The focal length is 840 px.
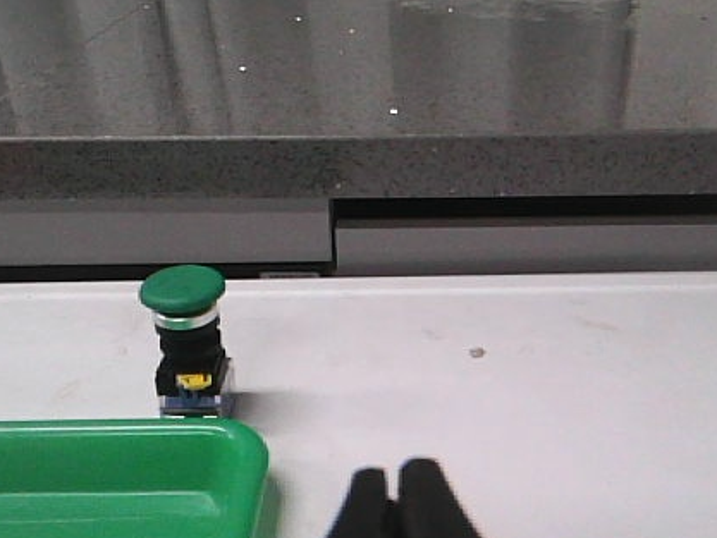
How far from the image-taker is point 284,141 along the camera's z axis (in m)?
0.509

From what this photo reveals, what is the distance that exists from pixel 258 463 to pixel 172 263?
0.793 ft

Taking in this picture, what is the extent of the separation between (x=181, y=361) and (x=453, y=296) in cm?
19.9

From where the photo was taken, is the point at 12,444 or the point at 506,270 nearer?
the point at 12,444

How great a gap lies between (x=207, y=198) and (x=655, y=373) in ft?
0.940

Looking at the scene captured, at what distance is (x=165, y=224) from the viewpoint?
55.0 cm

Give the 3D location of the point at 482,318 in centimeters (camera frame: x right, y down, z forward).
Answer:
(7.5, 3.0, 50.7)

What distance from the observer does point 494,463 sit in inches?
15.33

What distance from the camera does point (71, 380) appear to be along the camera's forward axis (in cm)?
46.2

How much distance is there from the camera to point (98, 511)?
37.0 centimetres

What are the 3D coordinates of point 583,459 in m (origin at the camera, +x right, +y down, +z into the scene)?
(0.105, 0.089, 0.390)

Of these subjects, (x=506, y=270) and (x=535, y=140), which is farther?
(x=506, y=270)

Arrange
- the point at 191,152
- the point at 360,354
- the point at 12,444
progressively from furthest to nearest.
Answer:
1. the point at 191,152
2. the point at 360,354
3. the point at 12,444

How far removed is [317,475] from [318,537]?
3.9cm

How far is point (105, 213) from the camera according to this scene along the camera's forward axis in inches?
21.50

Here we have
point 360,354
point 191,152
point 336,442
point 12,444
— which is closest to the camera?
point 12,444

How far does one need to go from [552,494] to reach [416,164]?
22.2cm

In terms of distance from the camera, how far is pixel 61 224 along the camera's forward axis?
55.0 centimetres

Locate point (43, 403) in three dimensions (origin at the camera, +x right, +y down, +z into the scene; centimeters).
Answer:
(-16.2, 7.0, 44.4)

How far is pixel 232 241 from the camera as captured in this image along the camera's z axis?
0.556 m

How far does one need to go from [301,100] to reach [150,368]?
214 mm

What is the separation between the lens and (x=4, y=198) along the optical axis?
20.97 inches

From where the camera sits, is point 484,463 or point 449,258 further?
point 449,258
